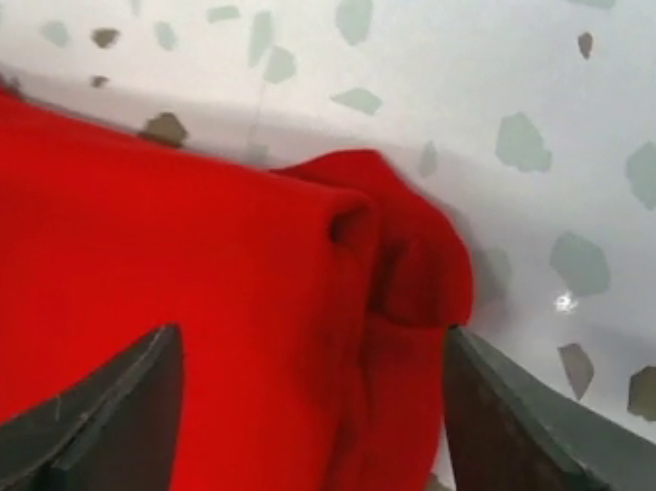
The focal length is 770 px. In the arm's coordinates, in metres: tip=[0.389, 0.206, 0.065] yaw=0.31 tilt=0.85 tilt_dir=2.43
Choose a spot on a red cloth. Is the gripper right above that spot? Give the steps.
Red cloth: pixel (14, 241)
Going straight down, the gripper lands at: (403, 299)
Offset right in the picture: about -0.118 m
Offset up in the picture: about 0.006 m
Picture right, in the arm's axes = (cos(yaw), sin(yaw)) = (cos(0.31), sin(0.31)) = (0.952, 0.305)
Picture up, in the arm's axes = (-sin(yaw), cos(yaw)) = (-0.305, 0.952)
Move = offset right * picture right + offset up * picture up = -0.118 * (0.952, 0.305) + 0.006 * (-0.305, 0.952) = (-0.114, -0.030) m
New position = tip + move = (0.389, 0.206) + (-0.114, -0.030) = (0.275, 0.176) m
Distance to move = sqrt((-0.114)^2 + (-0.030)^2) = 0.118 m
Lined up (within 0.02 m)? 0.118 >= 0.02, so no
